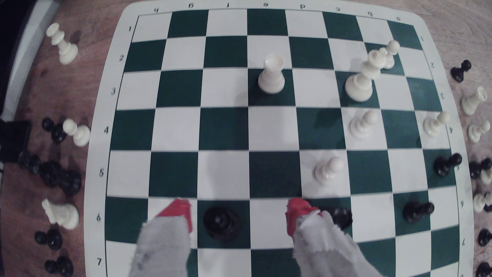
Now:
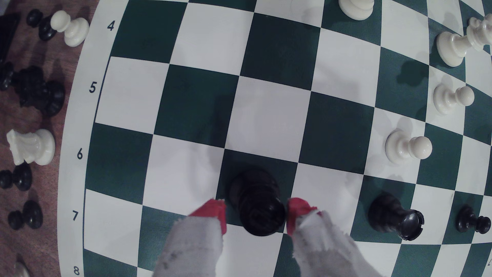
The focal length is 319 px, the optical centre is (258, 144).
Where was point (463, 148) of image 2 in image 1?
[390, 159]
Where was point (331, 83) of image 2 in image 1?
[263, 142]
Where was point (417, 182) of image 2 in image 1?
[352, 194]
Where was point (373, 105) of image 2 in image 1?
[297, 149]
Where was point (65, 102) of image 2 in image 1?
[82, 185]
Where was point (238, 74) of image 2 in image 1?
[197, 150]
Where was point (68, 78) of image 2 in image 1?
[82, 168]
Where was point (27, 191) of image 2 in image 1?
[58, 250]
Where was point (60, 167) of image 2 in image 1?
[84, 229]
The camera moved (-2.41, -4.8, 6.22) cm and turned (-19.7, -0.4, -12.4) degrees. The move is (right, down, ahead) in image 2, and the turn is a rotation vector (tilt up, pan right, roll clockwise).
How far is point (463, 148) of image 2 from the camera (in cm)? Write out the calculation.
In image 1: (390, 159)
Lens distortion: too large to triangulate
Depth by eye ≈ 16.7 cm
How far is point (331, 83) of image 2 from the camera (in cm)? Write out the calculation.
In image 1: (263, 142)
Lens distortion: small
Corrected for the turn = (263, 142) rotated by (19.7, 0.4, 12.4) degrees = (278, 30)
Disparity in x = 278 − 331 = -53 px
Pixels from centre = 278 − 258 = 20 px
Depth = (focal length × move right − pixels from centre × move ahead) ÷ disparity = (319 × (-2.41) − 20 × 6.22) ÷ (-53) = (-768.79 − 124.4) ÷ (-53) = -893.19 ÷ (-53) = 16.9 cm
